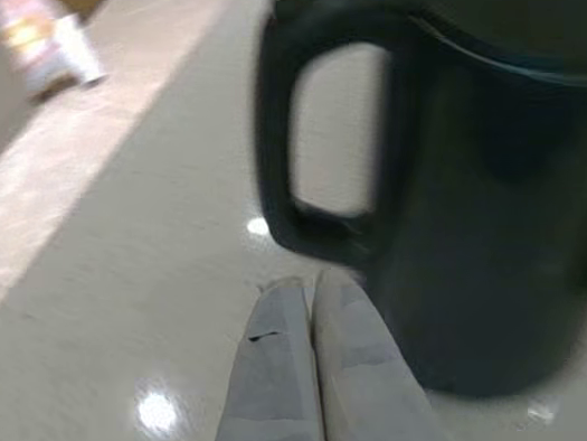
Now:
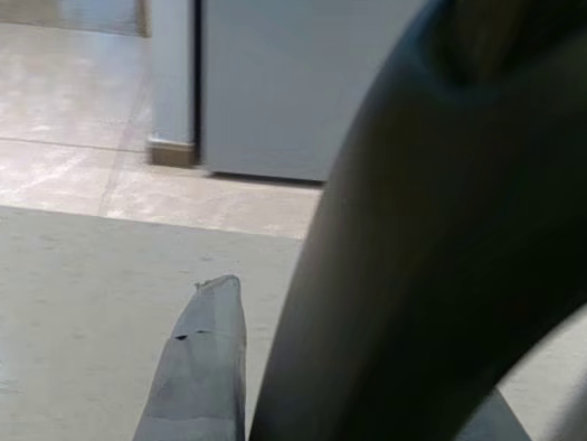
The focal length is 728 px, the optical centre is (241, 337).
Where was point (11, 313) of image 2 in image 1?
hidden
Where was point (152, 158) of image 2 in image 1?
hidden
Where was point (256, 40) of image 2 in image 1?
out of view
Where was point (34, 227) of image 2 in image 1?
out of view
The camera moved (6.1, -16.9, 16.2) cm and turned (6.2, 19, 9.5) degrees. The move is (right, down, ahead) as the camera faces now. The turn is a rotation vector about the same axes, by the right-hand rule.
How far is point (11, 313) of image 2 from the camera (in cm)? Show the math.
Match in image 1: hidden, so can't triangulate
Estimated depth: about 47.7 cm
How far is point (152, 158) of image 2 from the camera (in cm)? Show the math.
Match in image 1: hidden, so can't triangulate
Estimated depth: about 174.3 cm
